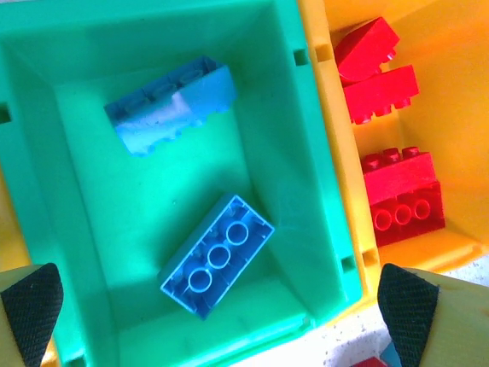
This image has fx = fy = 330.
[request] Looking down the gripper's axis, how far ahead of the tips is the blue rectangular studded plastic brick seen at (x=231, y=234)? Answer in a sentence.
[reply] Counting only the direction the gripper points, the blue rectangular studded plastic brick seen at (x=231, y=234) is ahead of the jaw tips by 80 mm.
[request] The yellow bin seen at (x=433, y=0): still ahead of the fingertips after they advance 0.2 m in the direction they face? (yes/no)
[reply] No.
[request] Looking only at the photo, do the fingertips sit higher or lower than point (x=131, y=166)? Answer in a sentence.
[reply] In the photo, the fingertips appear lower than point (x=131, y=166).
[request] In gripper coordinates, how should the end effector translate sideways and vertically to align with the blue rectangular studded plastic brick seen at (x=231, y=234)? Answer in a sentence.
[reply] The sideways and vertical offset from the gripper's axis to the blue rectangular studded plastic brick seen at (x=231, y=234) is 6 mm right and 47 mm down.
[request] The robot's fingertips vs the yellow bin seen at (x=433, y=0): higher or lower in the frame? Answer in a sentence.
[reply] In the frame, the robot's fingertips appear lower than the yellow bin seen at (x=433, y=0).
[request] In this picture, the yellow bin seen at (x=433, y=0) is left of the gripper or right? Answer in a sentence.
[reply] In this image, the yellow bin seen at (x=433, y=0) sits on the gripper's right.
